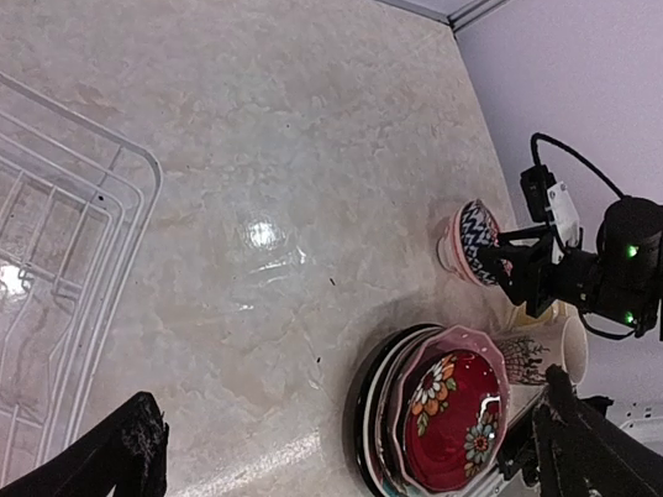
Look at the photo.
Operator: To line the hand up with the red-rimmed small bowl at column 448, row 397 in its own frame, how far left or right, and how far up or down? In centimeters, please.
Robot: Go 11.4 cm to the right and 28.9 cm down.
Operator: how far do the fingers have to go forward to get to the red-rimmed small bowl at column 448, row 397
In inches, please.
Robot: Close to 9.0 in.
